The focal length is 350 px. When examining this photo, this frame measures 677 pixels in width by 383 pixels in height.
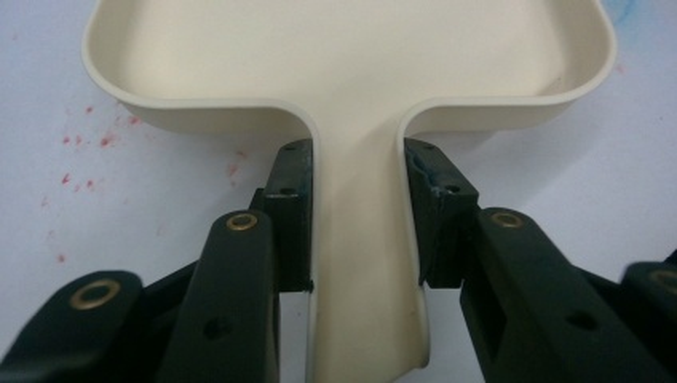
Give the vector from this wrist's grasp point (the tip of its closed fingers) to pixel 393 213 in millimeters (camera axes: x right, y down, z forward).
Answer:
(11, 11, -7)

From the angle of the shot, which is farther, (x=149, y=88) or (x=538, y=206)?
(x=538, y=206)

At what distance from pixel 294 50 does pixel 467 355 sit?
130 mm

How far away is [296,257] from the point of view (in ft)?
0.242

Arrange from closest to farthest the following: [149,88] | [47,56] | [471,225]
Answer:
[471,225]
[149,88]
[47,56]

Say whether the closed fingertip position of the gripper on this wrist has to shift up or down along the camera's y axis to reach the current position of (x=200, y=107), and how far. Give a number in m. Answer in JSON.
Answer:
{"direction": "up", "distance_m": 0.018}

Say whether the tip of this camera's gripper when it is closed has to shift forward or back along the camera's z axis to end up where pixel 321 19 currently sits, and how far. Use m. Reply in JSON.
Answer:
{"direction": "forward", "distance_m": 0.023}

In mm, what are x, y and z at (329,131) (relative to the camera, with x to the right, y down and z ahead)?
(-3, -19, 110)

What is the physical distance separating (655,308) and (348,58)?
0.345 feet

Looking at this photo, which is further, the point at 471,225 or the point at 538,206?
the point at 538,206

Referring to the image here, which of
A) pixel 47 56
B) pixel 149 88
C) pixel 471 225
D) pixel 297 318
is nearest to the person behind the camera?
pixel 471 225

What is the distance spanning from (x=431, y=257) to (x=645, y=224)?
0.120 meters

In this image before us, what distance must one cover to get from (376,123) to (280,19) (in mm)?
58

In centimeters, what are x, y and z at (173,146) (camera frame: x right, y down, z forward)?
(-7.1, -2.0, 14.8)

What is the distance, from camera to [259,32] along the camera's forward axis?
0.126 meters

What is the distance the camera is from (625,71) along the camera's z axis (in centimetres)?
14.7

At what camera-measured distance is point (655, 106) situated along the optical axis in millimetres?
145

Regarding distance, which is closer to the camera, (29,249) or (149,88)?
(149,88)

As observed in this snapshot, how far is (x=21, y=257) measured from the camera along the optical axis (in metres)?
0.143

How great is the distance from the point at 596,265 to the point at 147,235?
0.594 feet

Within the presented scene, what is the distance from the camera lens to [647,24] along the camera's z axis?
0.493 feet

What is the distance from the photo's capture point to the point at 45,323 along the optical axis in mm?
47

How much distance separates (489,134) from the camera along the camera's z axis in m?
0.145

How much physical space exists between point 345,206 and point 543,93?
80 millimetres

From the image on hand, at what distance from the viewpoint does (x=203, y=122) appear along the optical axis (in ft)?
0.342

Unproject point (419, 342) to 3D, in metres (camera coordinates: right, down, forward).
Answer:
(0.020, 0.037, 0.085)

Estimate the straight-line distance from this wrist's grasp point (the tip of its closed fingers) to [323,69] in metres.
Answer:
0.041
